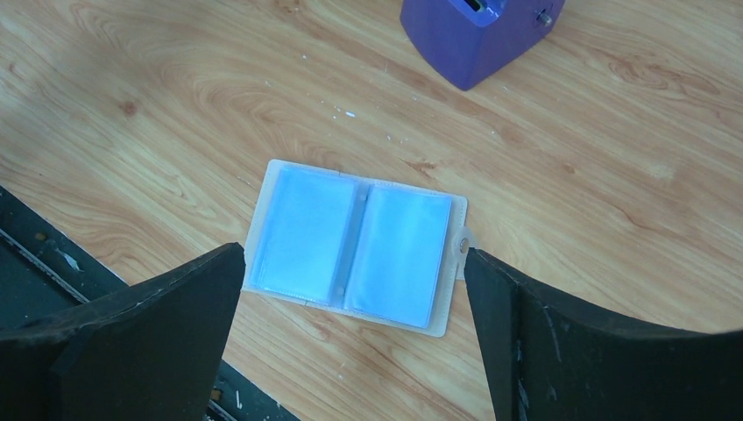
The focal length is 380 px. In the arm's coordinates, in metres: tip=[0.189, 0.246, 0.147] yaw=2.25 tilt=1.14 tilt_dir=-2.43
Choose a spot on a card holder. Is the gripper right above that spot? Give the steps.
Card holder: at (354, 254)
Spot straight below the gripper: (374, 277)
Offset right in the image: about -0.014 m
Offset up in the image: about 0.016 m
Image right, in the arm's axes = (cos(yaw), sin(yaw)) = (cos(2.25), sin(2.25)) = (-0.628, 0.778)
Image up, in the arm's axes = (-sin(yaw), cos(yaw)) = (-0.778, -0.628)
Move = offset right * image right + offset up * image up = -0.014 * (-0.628, 0.778) + 0.016 * (-0.778, -0.628) = (-0.004, -0.021) m
Target = tip + move = (0.189, 0.246) + (-0.004, -0.021) = (0.185, 0.225) m
Length of the move = sqrt((-0.004)^2 + (-0.021)^2) = 0.021 m
Lined up (within 0.02 m)? 0.021 >= 0.02, so no
